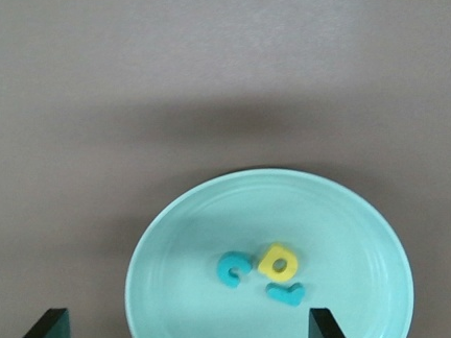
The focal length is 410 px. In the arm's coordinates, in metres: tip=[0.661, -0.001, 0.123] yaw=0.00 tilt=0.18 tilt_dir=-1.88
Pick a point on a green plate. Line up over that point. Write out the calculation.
Green plate: at (192, 328)
Spot straight below the gripper: (210, 209)
Gap right in the picture: about -0.016 m
Gap up in the picture: about -0.097 m
Picture right, in the arm's axes = (cos(yaw), sin(yaw)) = (cos(0.00), sin(0.00)) = (1.000, 0.000)
Picture up, in the arm's axes = (-sin(yaw), cos(yaw)) = (0.000, 1.000)
Move = gap right * picture right + gap up * picture up = -0.016 * (1.000, 0.000) + (-0.097) * (0.000, 1.000) = (-0.016, -0.097) m
Goal = tip + move = (0.661, -0.001) + (-0.016, -0.097) = (0.645, -0.098) m
Distance to move = sqrt((-0.016)^2 + (-0.097)^2) = 0.098 m
Lined up before the move (within 0.02 m)? 0.098 >= 0.02, so no
